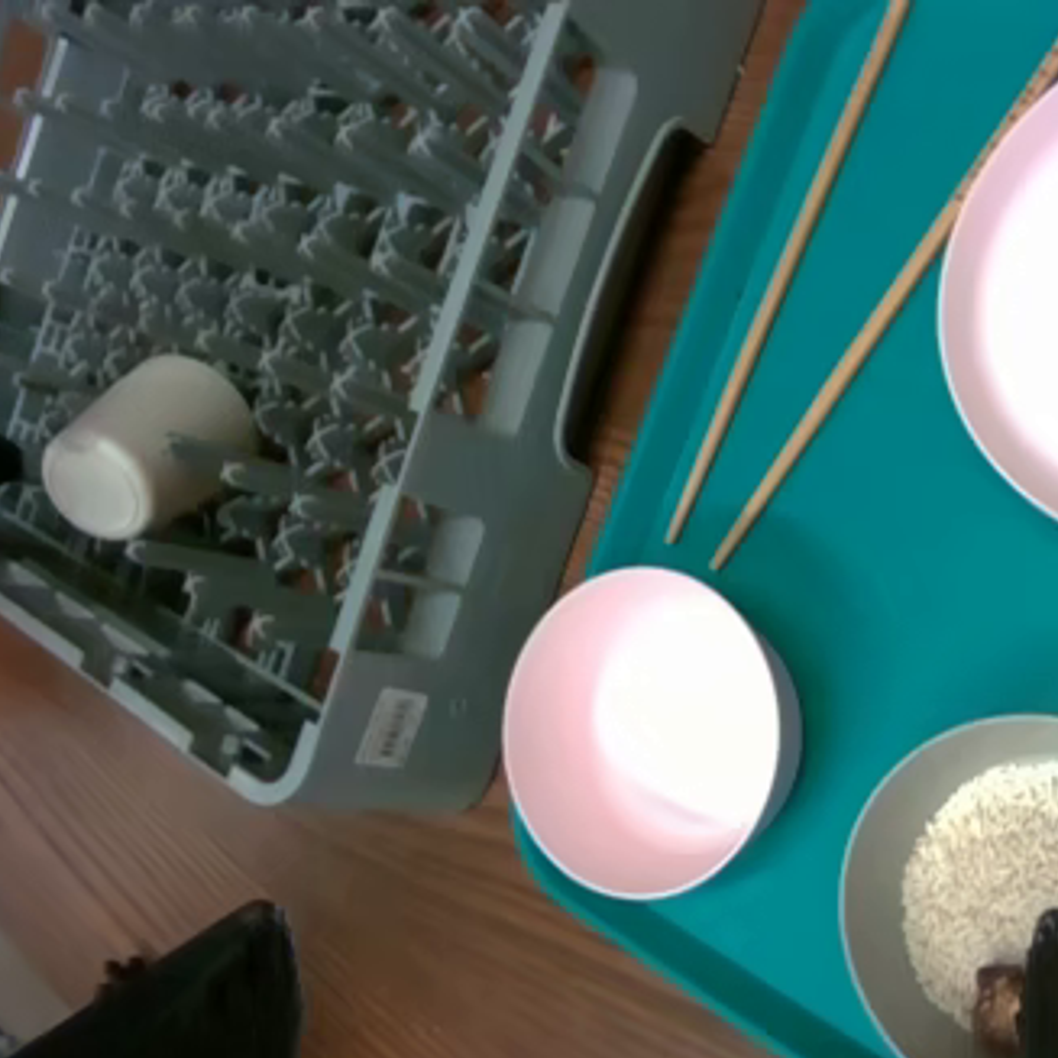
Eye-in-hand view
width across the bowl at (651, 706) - 4.6 inches
